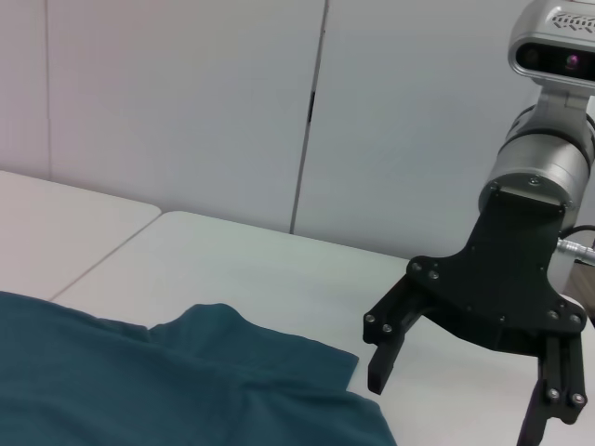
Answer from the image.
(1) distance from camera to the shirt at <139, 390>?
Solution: about 472 millimeters
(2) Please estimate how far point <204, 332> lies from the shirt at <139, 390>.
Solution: about 103 millimeters
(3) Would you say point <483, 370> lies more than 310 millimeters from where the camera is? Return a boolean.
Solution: true
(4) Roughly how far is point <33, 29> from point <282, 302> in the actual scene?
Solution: about 536 millimeters
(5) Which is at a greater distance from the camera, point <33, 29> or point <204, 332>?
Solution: point <33, 29>
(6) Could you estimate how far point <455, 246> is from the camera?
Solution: about 804 millimeters
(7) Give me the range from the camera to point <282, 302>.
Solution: about 645 millimeters
